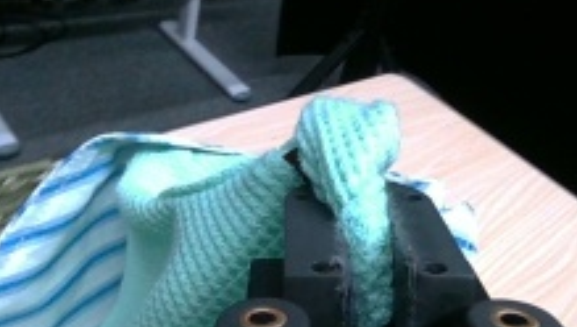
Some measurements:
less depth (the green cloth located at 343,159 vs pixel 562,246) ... The green cloth located at 343,159.
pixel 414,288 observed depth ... 7.6 cm.
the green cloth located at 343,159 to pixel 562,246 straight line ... 57.2 cm.
